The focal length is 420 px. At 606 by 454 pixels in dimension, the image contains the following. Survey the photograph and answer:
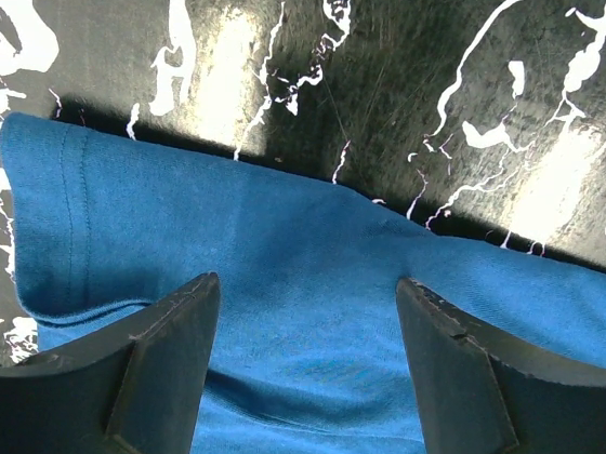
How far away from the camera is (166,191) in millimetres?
152

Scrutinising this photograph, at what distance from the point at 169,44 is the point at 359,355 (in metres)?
0.14

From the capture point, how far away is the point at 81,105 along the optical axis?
0.497 feet

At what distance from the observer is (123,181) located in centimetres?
14.9

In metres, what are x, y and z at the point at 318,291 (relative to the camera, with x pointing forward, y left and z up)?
(0.159, -0.006, -0.024)

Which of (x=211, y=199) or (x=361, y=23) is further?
(x=211, y=199)

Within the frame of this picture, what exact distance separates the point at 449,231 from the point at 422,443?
4.60 inches

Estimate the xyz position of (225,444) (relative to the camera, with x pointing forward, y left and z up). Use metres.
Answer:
(0.223, 0.041, -0.117)

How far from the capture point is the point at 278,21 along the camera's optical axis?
0.435 ft

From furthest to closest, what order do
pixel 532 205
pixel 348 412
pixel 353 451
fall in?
1. pixel 353 451
2. pixel 348 412
3. pixel 532 205

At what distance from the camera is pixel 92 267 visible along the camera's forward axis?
0.538 ft

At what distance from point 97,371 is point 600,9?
15.9cm

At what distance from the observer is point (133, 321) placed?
9.8 cm

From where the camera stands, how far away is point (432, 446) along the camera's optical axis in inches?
4.22

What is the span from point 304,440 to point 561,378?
0.581 ft

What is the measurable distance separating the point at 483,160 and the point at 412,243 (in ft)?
0.13

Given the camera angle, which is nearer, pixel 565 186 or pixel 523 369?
pixel 523 369

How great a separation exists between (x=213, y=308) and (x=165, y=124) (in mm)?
68

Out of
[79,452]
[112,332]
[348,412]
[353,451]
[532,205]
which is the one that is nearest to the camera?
[79,452]

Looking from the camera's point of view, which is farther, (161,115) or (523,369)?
(161,115)

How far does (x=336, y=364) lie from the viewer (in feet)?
0.58

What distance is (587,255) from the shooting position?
0.16m

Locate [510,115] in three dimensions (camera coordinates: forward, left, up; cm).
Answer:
(13.9, -6.9, 3.7)
